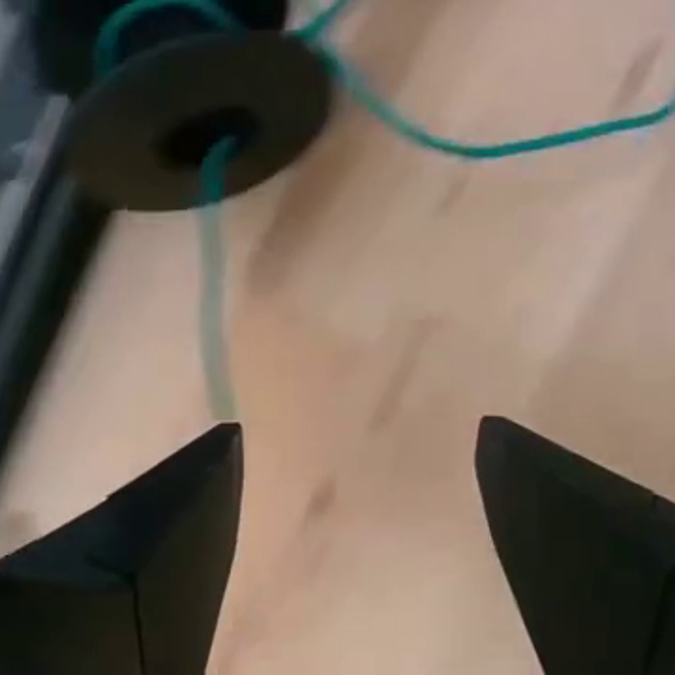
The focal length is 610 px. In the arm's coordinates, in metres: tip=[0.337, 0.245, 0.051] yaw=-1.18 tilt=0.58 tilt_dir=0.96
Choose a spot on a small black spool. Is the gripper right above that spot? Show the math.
Small black spool: at (205, 85)
Going straight down, the gripper lands at: (418, 441)
Error right in the image ~ -0.037 m
Error up in the image ~ 0.079 m
Image right, in the arm's axes = (cos(yaw), sin(yaw)) = (cos(-1.18), sin(-1.18)) = (0.381, -0.925)
Image up, in the arm's axes = (-sin(yaw), cos(yaw)) = (0.925, 0.381)
Move = error right * image right + error up * image up = -0.037 * (0.381, -0.925) + 0.079 * (0.925, 0.381) = (0.059, 0.064) m
New position = tip + move = (0.337, 0.245) + (0.059, 0.064) = (0.396, 0.309) m
Distance to move = sqrt(0.059**2 + 0.064**2) = 0.087 m
Lined up (within 0.02 m)? 0.087 >= 0.02, so no
